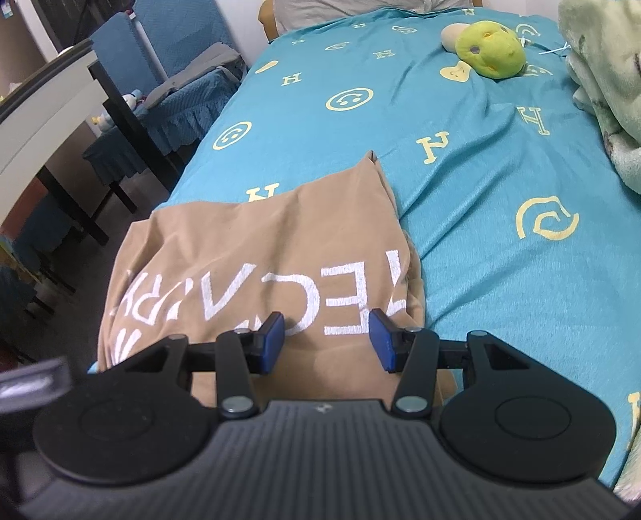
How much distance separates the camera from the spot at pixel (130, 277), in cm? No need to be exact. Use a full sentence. The z-distance from the camera to the spot at pixel (130, 277) is 22 centimetres.
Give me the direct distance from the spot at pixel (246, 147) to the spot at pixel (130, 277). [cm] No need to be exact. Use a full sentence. The Euclidean distance from the spot at pixel (246, 147) to the spot at pixel (130, 277) measures 27 centimetres.
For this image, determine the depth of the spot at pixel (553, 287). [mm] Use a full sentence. From the lens, the spot at pixel (553, 287) is about 168 millimetres away.
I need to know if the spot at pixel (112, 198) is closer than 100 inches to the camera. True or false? True
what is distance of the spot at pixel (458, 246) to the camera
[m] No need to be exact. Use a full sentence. The z-distance from the camera to the spot at pixel (458, 246) is 0.21 metres.
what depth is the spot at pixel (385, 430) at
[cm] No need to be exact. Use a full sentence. In camera coordinates, the spot at pixel (385, 430) has a depth of 5 centimetres.
